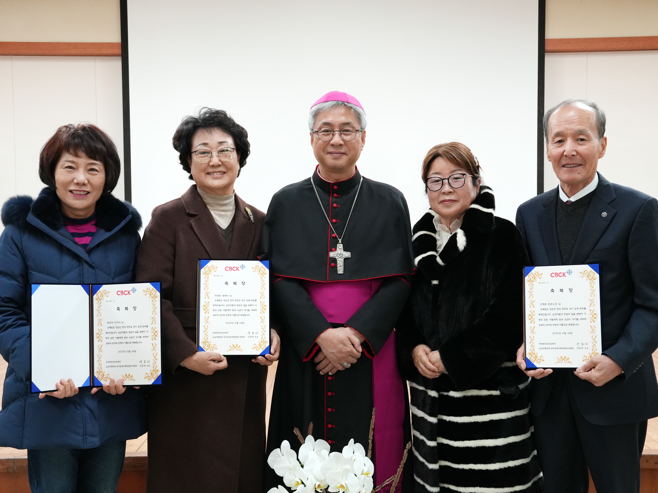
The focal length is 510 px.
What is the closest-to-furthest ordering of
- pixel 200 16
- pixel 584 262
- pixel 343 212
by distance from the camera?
pixel 584 262, pixel 343 212, pixel 200 16

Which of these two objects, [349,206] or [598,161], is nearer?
[349,206]

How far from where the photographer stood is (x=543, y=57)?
5.05 meters

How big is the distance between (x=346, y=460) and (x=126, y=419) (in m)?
1.12

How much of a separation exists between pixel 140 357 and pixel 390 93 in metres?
4.08

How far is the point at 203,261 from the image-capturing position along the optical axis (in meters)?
1.68

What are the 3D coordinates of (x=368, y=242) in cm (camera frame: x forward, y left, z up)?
(186, -14, 1)

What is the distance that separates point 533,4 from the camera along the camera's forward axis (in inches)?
198

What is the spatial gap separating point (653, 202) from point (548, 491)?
101 centimetres

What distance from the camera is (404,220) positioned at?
1.93m

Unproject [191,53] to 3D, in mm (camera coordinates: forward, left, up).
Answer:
(5047, 1361, 1913)

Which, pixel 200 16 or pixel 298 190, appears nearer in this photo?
pixel 298 190

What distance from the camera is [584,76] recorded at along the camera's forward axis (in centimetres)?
551

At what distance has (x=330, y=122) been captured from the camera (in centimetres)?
185

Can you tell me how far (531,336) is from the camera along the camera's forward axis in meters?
1.57

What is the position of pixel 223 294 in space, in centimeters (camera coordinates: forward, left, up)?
(167, 35, -16)

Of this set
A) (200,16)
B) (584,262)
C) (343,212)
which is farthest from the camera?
(200,16)

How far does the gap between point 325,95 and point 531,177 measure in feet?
12.7

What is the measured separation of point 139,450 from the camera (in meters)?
2.47

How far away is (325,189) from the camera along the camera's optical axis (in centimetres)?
196

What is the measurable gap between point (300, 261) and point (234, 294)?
0.29 m

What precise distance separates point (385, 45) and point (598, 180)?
3748mm
